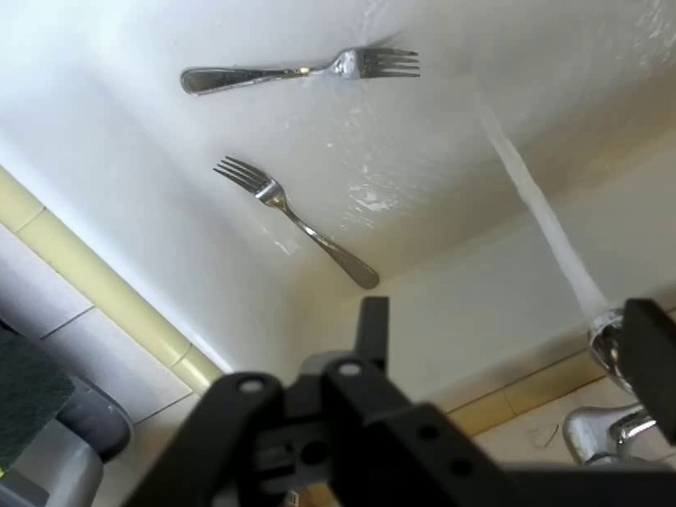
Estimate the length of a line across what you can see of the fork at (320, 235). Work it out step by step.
Real size: about 20.6 cm
Edges: (223, 158), (378, 281)
Size in the image = sqrt((378 - 223)^2 + (281 - 158)^2) = 198 px
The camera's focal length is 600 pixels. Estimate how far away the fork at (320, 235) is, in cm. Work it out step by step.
Distance = focal length * real size / size in the image = 600 * 20.6 / 198 = 62.4 cm
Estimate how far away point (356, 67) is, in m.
0.537
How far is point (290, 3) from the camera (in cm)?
50.6
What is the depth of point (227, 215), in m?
0.597
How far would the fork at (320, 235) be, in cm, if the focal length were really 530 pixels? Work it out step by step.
Distance = focal length * real size / size in the image = 530 * 20.6 / 198 = 55.1 cm
